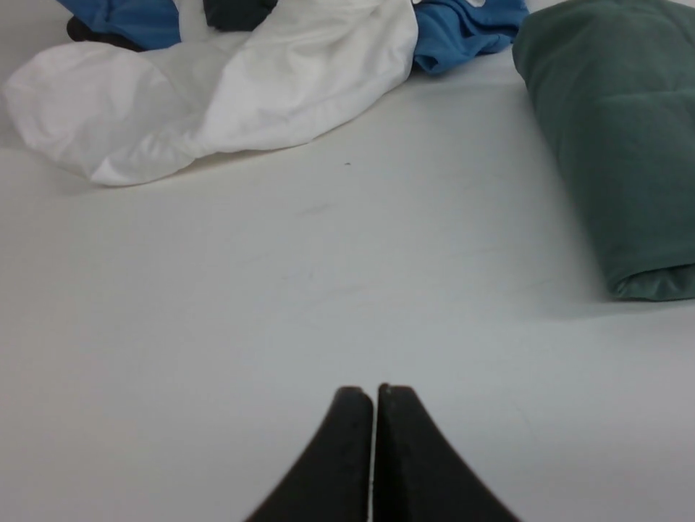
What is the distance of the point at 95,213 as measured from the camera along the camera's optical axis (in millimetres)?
403

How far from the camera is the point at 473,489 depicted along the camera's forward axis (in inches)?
3.18

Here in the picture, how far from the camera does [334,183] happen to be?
1.304ft

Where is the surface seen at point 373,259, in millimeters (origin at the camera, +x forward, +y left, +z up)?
(343, -14, 1)

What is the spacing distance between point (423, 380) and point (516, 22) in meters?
0.340

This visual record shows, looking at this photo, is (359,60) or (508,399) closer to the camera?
(508,399)

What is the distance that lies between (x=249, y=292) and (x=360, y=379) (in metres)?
0.082

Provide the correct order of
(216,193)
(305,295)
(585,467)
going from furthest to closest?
(216,193) > (305,295) > (585,467)

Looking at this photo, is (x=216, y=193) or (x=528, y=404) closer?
(x=528, y=404)

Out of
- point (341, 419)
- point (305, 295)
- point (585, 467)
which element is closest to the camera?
point (341, 419)

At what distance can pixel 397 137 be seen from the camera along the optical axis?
429 mm

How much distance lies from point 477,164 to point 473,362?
152 millimetres

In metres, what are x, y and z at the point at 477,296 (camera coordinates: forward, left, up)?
(0.313, -0.063, -0.017)

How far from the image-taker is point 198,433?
274 mm

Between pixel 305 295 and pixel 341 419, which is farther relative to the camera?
pixel 305 295

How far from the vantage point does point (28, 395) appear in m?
0.301

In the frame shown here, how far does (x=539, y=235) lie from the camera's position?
34.1 cm

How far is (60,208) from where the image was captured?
0.412 m

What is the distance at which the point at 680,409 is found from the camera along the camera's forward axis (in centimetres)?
25.6

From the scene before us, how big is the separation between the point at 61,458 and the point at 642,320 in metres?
0.257

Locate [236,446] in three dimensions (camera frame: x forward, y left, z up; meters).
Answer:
(0.267, 0.045, -0.076)

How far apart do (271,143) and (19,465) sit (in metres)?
0.238
